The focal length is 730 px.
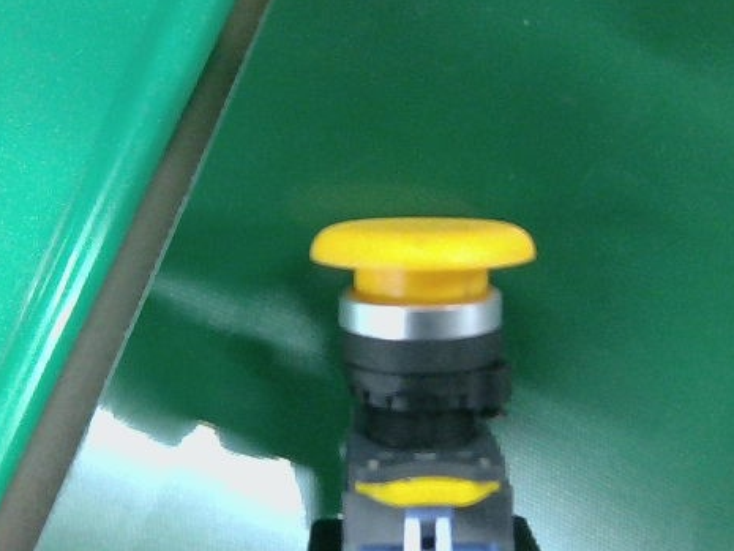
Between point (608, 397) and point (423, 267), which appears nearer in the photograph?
point (423, 267)

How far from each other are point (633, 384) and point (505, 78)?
0.070 metres

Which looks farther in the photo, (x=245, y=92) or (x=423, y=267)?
(x=245, y=92)

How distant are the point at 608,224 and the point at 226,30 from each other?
0.107m

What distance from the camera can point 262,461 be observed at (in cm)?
15.7

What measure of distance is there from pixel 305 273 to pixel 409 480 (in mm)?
52

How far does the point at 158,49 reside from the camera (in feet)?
0.583

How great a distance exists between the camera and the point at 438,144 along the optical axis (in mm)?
146

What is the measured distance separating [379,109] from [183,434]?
79mm

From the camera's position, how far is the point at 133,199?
18.3cm

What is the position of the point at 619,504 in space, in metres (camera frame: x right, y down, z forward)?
(0.056, 0.051, 0.162)

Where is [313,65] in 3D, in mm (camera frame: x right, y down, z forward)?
(-10, -40, 142)

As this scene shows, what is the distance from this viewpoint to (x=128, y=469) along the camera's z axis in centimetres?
15.6

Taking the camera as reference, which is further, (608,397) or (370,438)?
(608,397)

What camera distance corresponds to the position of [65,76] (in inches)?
7.84

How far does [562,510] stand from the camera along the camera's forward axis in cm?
16.2

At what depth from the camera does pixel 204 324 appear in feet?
0.494

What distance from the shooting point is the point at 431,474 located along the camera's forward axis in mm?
114

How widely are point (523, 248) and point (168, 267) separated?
0.070 m

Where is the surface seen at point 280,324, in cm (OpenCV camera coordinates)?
(-1.8, 1.0, 15.1)

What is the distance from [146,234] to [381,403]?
11.9 centimetres
